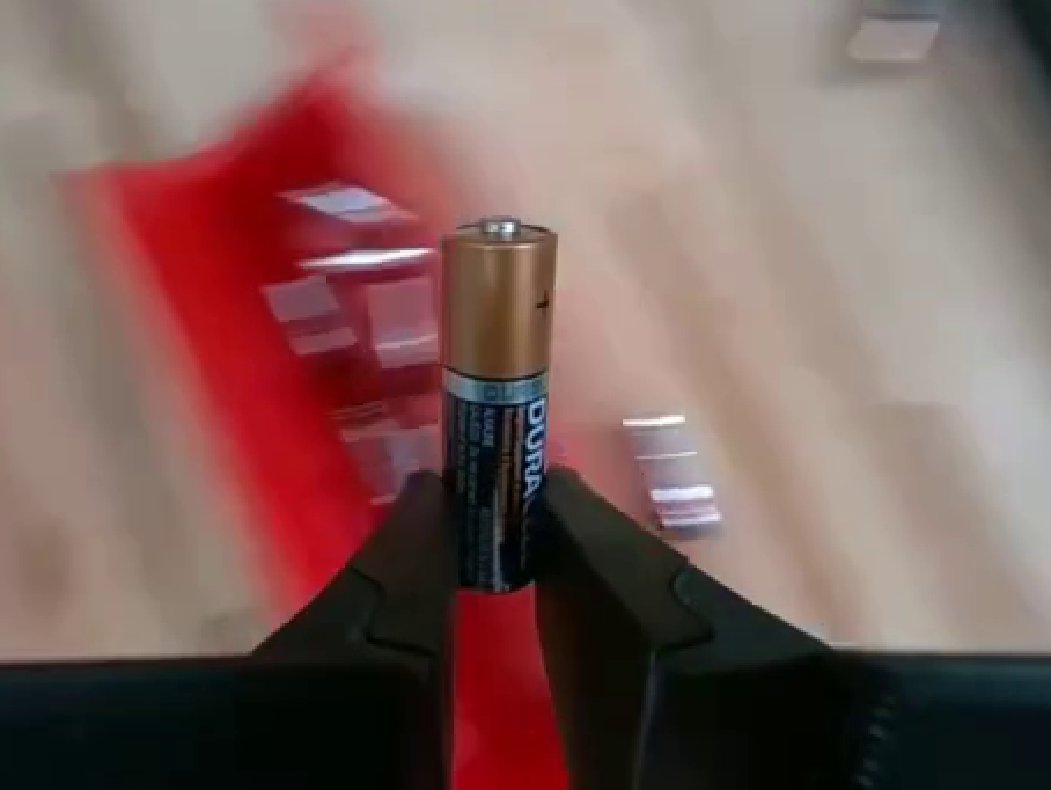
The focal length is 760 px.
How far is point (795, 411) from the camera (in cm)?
28.2
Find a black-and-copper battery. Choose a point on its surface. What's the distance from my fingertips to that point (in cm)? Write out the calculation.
Where the fingertips would meet: at (507, 502), depth: about 10.9 cm
Black-and-copper battery: at (498, 253), depth: about 8.5 cm
Forward = object depth - fingertip depth = 8.5 - 10.9 = -2.4 cm
Right of the fingertips: about -0.3 cm
Down from the fingertips: about -3.2 cm
Total distance = sqrt(forward^2 + right^2 + down^2) = sqrt((-2.4)^2 + (-0.3)^2 + (-3.2)^2) = 4.0 cm
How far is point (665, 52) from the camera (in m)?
0.296
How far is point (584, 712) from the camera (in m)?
0.079
